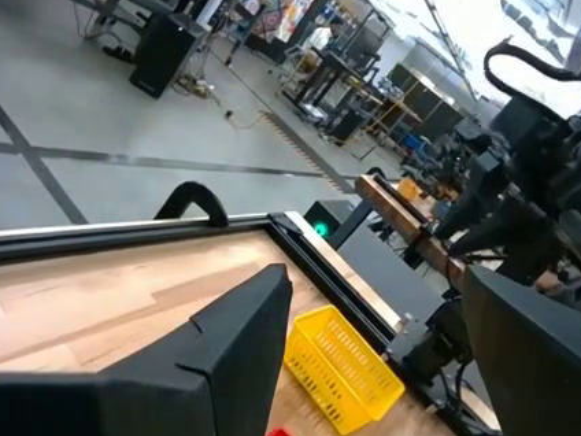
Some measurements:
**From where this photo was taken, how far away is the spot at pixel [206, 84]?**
around 447.4 cm

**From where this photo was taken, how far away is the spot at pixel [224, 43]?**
around 584.6 cm

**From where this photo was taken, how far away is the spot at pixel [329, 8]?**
around 515.4 cm

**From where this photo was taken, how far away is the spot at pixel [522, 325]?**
around 7.4 cm

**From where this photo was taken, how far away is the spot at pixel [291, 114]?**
around 546.9 cm

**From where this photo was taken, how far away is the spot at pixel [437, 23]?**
around 467.3 cm

